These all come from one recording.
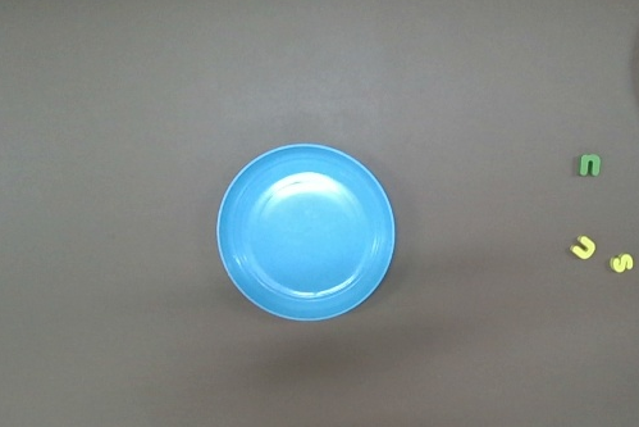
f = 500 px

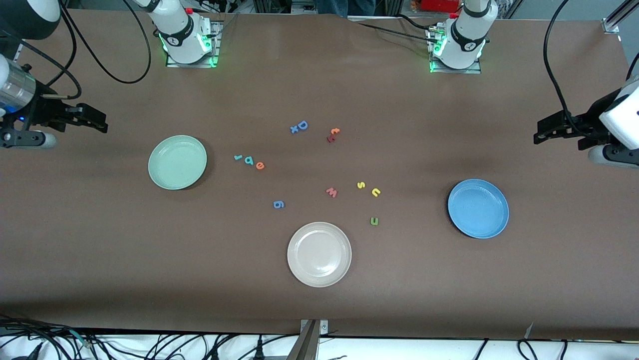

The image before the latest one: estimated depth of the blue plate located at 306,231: 571 mm.
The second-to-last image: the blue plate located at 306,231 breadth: 198 mm.
